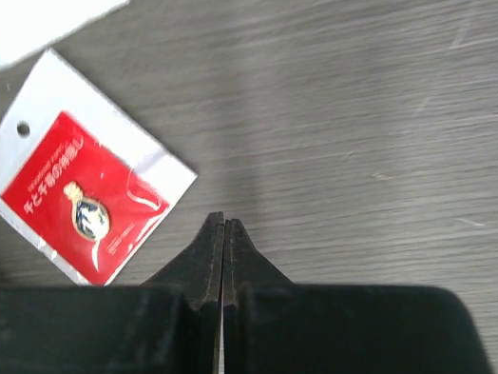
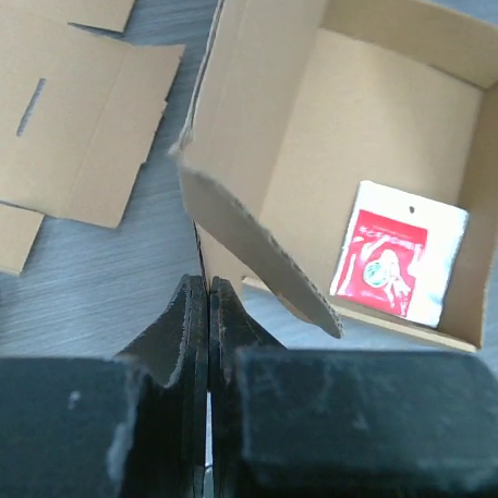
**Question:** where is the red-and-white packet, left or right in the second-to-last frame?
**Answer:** left

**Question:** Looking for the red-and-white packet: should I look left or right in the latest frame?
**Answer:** right

